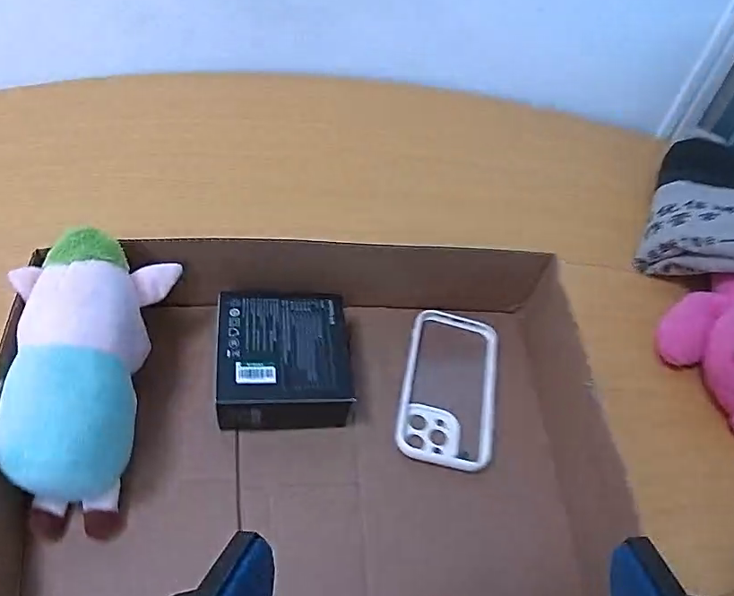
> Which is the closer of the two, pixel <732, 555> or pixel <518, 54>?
Pixel <732, 555>
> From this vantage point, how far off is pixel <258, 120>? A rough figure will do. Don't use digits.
Sixty-eight centimetres
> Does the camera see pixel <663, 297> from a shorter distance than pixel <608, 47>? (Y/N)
Y
